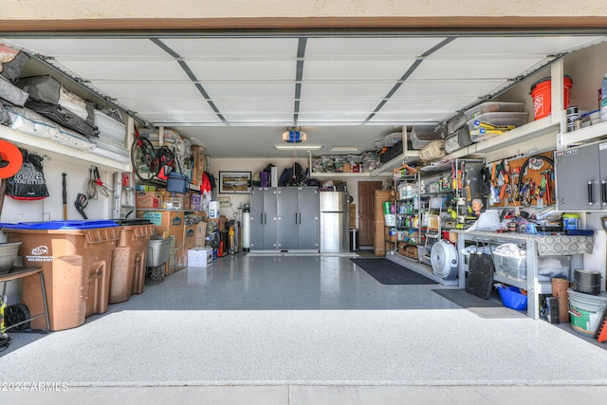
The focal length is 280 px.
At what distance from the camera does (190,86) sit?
3.54 m

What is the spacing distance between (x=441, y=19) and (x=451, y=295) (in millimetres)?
3439

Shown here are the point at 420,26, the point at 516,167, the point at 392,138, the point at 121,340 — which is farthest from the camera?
the point at 392,138

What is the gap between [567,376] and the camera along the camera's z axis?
1955 millimetres

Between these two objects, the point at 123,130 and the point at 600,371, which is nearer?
the point at 600,371

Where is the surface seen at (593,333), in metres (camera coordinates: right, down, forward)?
(2.61, 1.18, 2.56)

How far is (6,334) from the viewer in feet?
8.39

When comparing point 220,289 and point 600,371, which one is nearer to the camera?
point 600,371

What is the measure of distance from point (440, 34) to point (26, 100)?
3626mm

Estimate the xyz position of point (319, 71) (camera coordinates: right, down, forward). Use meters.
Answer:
(0.17, -1.45, 3.15)

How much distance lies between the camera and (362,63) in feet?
9.71

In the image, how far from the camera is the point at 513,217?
152 inches

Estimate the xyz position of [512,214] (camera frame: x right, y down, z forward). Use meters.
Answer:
(2.93, 0.17, 3.98)

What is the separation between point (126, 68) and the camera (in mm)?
3051

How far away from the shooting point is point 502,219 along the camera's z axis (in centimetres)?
408

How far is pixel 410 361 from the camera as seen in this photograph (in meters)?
2.13

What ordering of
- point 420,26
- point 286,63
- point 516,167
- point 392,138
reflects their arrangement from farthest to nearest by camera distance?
point 392,138 > point 516,167 > point 286,63 > point 420,26

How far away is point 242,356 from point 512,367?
2.00m

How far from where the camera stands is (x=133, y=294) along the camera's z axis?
3896mm

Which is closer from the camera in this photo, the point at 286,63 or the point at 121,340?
the point at 121,340

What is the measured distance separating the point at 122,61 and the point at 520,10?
3.33 m

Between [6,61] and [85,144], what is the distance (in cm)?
106

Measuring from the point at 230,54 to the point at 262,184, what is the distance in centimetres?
594
